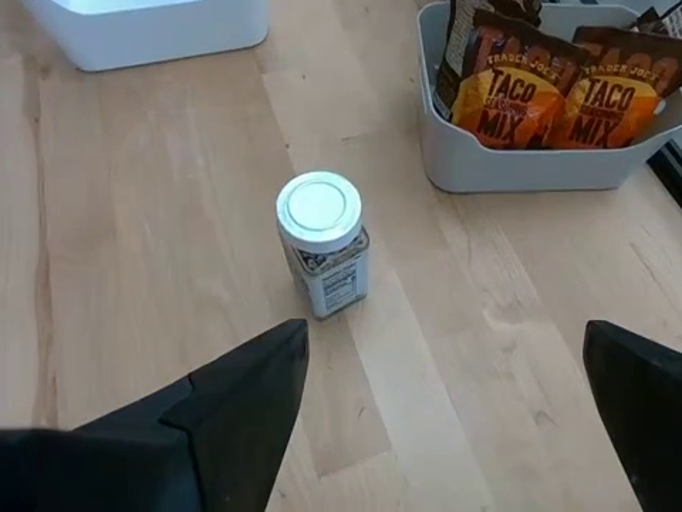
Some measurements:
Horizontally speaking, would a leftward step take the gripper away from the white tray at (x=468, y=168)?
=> yes
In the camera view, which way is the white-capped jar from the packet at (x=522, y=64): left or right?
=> left
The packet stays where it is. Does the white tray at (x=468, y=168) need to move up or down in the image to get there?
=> up
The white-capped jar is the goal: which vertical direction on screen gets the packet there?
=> down
